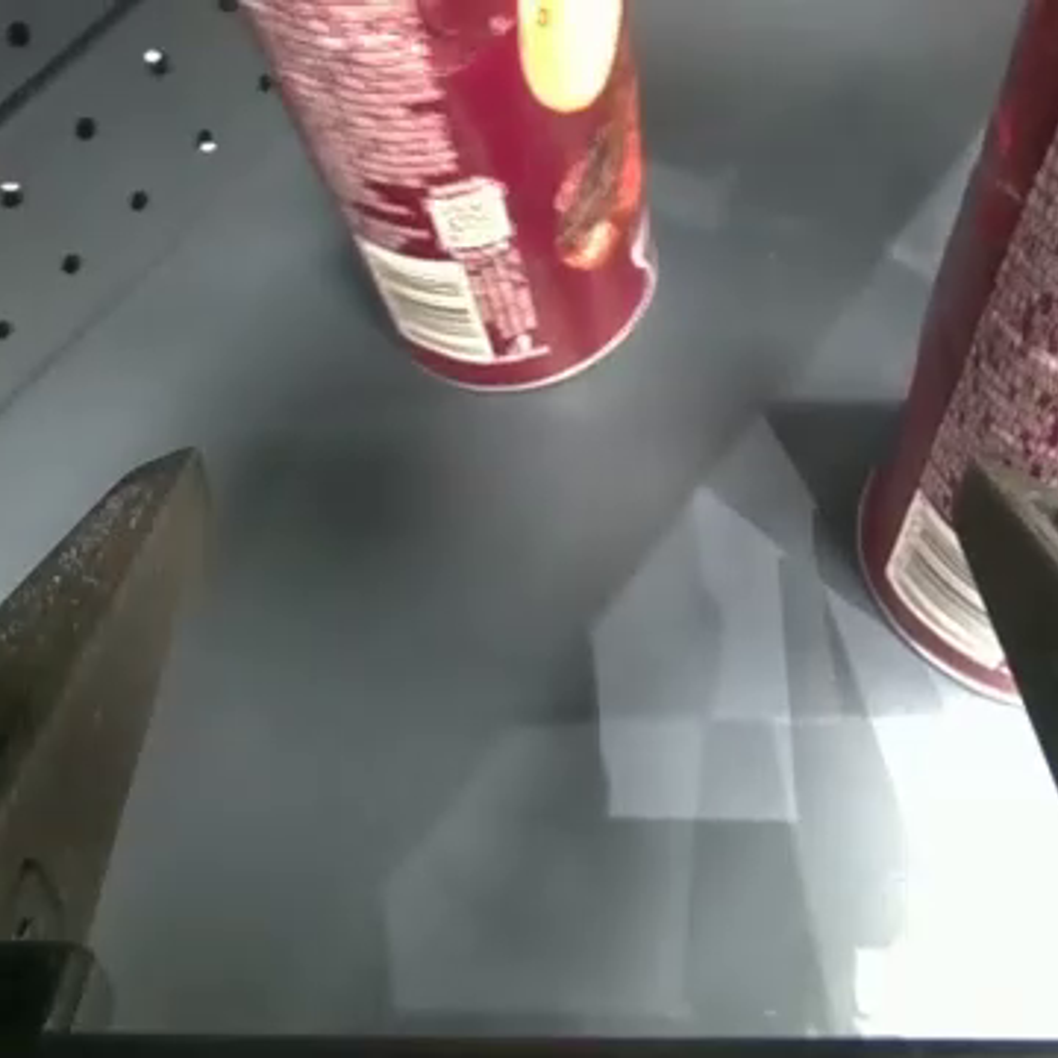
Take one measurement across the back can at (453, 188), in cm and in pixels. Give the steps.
Actual size ~ 6.1 cm
Opposite edges: (336, 199), (646, 172)
Apparent size = sqrt((646 - 336)**2 + (199 - 172)**2) = 311 px
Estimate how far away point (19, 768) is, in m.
0.077
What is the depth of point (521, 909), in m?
0.173
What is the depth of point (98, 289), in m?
0.256
